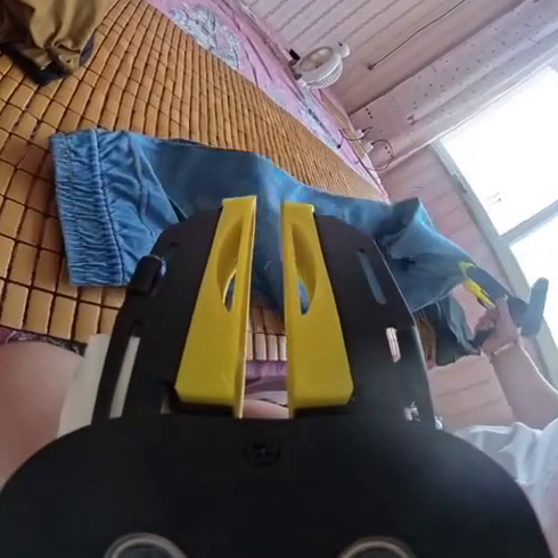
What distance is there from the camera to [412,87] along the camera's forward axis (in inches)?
86.51

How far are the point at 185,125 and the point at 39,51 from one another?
307mm

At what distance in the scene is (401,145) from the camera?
2.167 meters

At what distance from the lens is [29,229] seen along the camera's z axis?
0.261m

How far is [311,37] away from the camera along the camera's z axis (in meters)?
1.866

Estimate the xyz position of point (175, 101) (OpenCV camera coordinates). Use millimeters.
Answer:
(-210, -345, 550)

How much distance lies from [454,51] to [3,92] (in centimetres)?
297.7

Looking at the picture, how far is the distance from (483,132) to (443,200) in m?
0.751

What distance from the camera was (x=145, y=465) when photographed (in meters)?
0.051

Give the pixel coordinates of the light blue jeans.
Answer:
(180, 188)

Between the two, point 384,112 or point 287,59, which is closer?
point 287,59

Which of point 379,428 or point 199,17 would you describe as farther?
point 199,17

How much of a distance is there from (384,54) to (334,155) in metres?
1.639

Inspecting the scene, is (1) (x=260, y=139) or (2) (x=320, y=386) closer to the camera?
(2) (x=320, y=386)

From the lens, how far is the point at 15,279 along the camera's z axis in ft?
0.787

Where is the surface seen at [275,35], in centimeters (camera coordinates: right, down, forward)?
(-2.1, -148.7, 159.0)

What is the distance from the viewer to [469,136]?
2.157 m

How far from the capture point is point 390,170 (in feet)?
7.636
